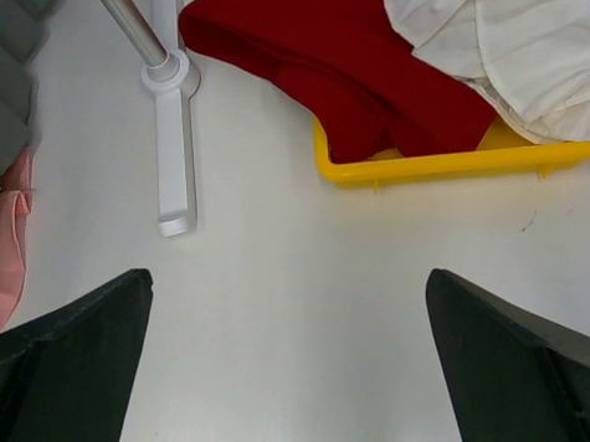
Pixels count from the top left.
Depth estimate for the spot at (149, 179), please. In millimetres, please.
I'd say 496 millimetres.
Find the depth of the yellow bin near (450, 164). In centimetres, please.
The depth is 39.1 centimetres.
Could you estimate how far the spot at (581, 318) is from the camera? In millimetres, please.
About 391 millimetres.
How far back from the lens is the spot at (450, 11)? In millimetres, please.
I'd estimate 401 millimetres.
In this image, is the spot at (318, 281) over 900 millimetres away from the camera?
No.
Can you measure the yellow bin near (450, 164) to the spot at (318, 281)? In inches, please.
They're about 5.9 inches apart.
